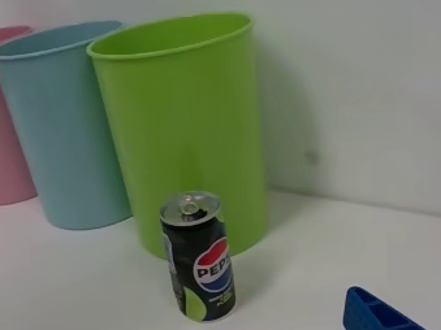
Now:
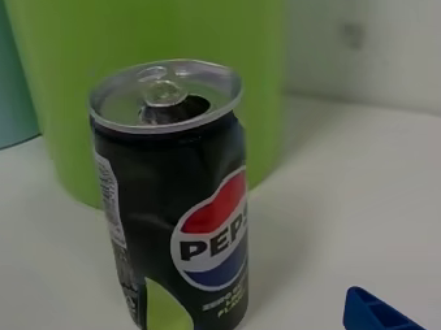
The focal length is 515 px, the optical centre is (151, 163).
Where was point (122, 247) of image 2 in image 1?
[174, 273]
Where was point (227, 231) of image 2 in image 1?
[217, 265]
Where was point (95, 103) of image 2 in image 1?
[161, 211]
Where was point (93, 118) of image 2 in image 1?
[161, 219]
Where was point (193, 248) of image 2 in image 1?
[202, 272]
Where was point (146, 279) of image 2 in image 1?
[184, 288]
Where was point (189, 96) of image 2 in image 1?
[199, 209]
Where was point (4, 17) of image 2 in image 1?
[112, 153]
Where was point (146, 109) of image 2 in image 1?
[182, 215]
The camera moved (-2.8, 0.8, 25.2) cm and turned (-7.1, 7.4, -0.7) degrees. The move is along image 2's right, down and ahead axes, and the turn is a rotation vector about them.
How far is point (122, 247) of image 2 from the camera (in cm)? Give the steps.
In image 1: (174, 273)
Lens distortion: small
Corrected for the turn = (174, 273) rotated by (7.1, -7.4, 0.7) degrees = (107, 208)
Parallax in y = 208 − 247 = -39 px
Pixels from centre = 208 − 163 = 45 px
Depth = (focal length × move down − pixels from centre × move ahead) / parallax = (515 × 0.8 − 45 × 25.2) / (-39) = (412 − 1134) / (-39) = -722 / (-39) = 18.5 cm
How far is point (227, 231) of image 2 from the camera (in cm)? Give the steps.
In image 1: (217, 265)
Lens distortion: small
Corrected for the turn = (217, 265) rotated by (7.1, -7.4, 0.7) degrees = (149, 200)
Parallax in x = 149 − 227 = -78 px
Pixels from centre = 149 − 151 = -2 px
Depth = (focal length × move right − pixels from centre × move ahead) / parallax = (515 × (-2.8) − (-2) × 25.2) / (-78) = (-1442 − (-50.4)) / (-78) = -1391.6 / (-78) = 17.8 cm
